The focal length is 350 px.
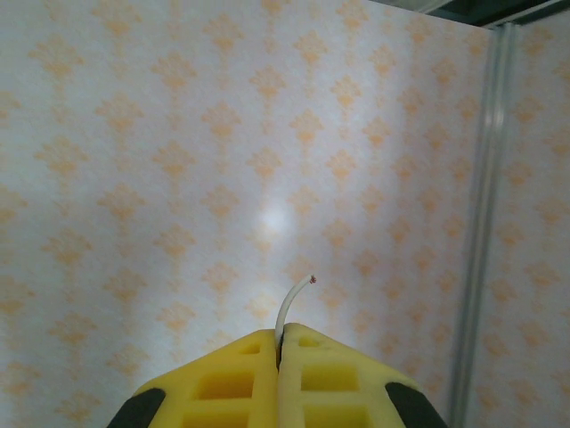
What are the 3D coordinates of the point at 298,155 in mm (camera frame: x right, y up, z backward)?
(30, 99, -590)

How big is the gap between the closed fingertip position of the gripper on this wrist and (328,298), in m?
0.584

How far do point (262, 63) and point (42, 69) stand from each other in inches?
11.63

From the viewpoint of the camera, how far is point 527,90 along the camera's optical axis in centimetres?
66.4

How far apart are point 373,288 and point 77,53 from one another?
62.2cm

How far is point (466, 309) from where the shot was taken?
77.8cm

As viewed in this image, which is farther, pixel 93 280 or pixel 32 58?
pixel 93 280

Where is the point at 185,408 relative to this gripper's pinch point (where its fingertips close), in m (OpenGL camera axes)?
(-0.017, 0.002, 0.035)

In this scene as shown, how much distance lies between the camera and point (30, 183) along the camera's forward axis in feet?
1.482

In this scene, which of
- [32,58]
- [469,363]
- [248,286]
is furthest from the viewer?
[469,363]

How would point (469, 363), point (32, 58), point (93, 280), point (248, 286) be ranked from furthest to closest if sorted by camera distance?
point (469, 363), point (248, 286), point (93, 280), point (32, 58)

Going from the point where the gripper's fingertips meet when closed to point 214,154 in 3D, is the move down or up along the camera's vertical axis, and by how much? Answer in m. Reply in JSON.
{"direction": "up", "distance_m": 0.127}

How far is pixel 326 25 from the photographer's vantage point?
56.7 cm

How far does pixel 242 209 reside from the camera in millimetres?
567

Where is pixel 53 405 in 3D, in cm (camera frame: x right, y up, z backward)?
(-33.0, -27.7, -50.5)

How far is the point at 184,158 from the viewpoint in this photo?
1.709 ft

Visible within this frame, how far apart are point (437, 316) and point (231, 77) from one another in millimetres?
654

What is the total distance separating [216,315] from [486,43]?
0.737 meters

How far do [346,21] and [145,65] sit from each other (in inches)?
13.05

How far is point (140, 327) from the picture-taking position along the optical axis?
535mm

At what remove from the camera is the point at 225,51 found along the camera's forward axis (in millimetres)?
517

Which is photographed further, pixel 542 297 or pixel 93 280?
pixel 542 297

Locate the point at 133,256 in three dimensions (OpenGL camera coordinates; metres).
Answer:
(-0.218, -0.061, -0.515)

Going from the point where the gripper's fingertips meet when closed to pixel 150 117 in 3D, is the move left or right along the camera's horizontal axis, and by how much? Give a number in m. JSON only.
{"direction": "left", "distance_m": 0.185}

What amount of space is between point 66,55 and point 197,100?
0.171m

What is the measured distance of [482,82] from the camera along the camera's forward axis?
0.708 meters

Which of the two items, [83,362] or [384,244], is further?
[384,244]
